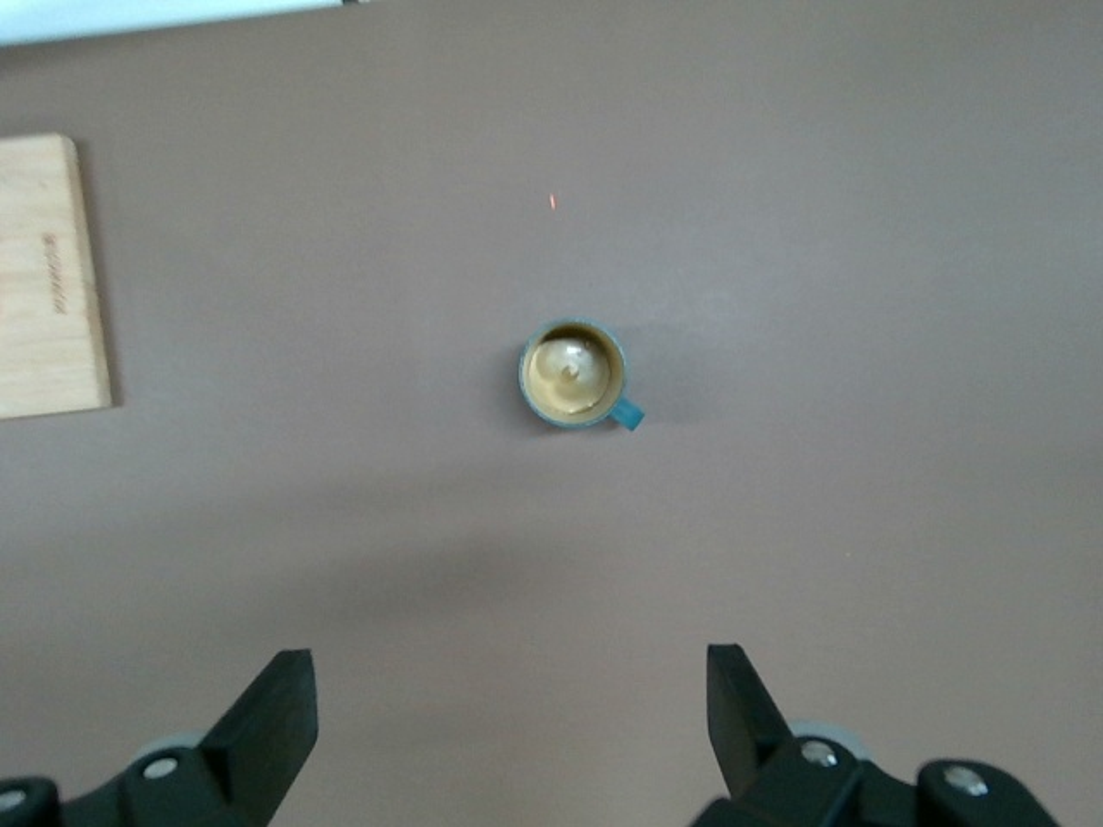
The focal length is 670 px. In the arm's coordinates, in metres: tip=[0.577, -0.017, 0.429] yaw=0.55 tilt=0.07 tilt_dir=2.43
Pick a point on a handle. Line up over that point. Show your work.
Handle: at (626, 414)
Where the gripper would land: (551, 459)
Offset right in the picture ≈ 0.066 m
Offset up in the picture ≈ 0.041 m
Picture right, in the arm's axes = (cos(yaw), sin(yaw)) = (cos(0.55), sin(0.55)) = (0.853, 0.523)
Picture up, in the arm's axes = (-sin(yaw), cos(yaw)) = (-0.523, 0.853)
Move = offset right * picture right + offset up * picture up = 0.066 * (0.853, 0.523) + 0.041 * (-0.523, 0.853) = (0.035, 0.069) m
New position = tip + move = (0.577, -0.017) + (0.035, 0.069) = (0.612, 0.052) m
Distance to move = sqrt(0.035^2 + 0.069^2) = 0.077 m
Lined up to begin with (within 0.02 m)? 0.077 >= 0.02, so no
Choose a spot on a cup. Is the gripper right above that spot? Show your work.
Cup: at (573, 374)
Where the gripper would land: (551, 459)
Offset right in the picture ≈ 0.021 m
Offset up in the picture ≈ 0.078 m
Picture right, in the arm's axes = (cos(yaw), sin(yaw)) = (cos(0.55), sin(0.55)) = (0.853, 0.523)
Picture up, in the arm's axes = (-sin(yaw), cos(yaw)) = (-0.523, 0.853)
Move = offset right * picture right + offset up * picture up = 0.021 * (0.853, 0.523) + 0.078 * (-0.523, 0.853) = (-0.023, 0.078) m
New position = tip + move = (0.577, -0.017) + (-0.023, 0.078) = (0.554, 0.061) m
Distance to move = sqrt((-0.023)^2 + 0.078^2) = 0.081 m
Lined up (within 0.02 m)? 0.081 >= 0.02, so no
